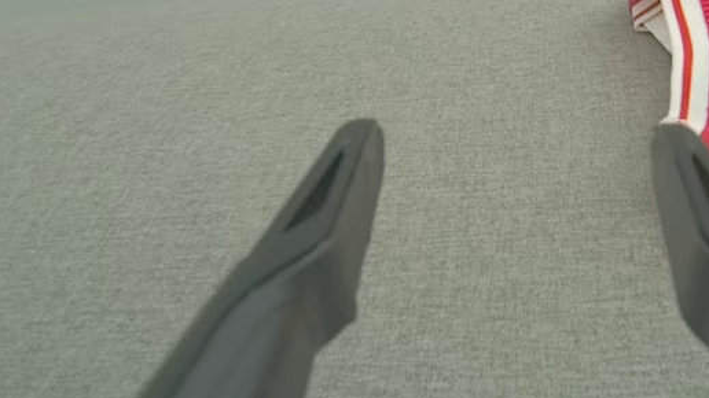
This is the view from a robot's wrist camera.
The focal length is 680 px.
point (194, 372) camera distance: 0.074 m
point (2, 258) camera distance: 0.298 m
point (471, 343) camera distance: 0.213 m
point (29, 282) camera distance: 0.284 m
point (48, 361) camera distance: 0.253 m
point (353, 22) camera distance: 0.387 m
